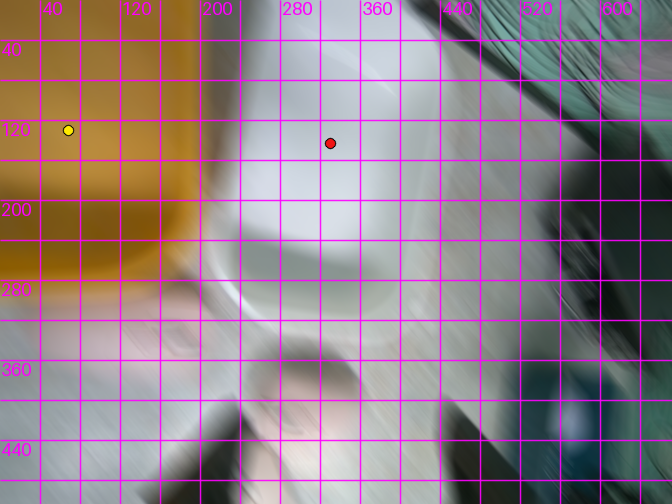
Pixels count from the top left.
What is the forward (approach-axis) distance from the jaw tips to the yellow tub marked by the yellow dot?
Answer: around 0.144 meters
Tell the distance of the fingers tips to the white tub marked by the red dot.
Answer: around 0.232 meters
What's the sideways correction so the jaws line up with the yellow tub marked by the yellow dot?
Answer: left: 0.186 meters
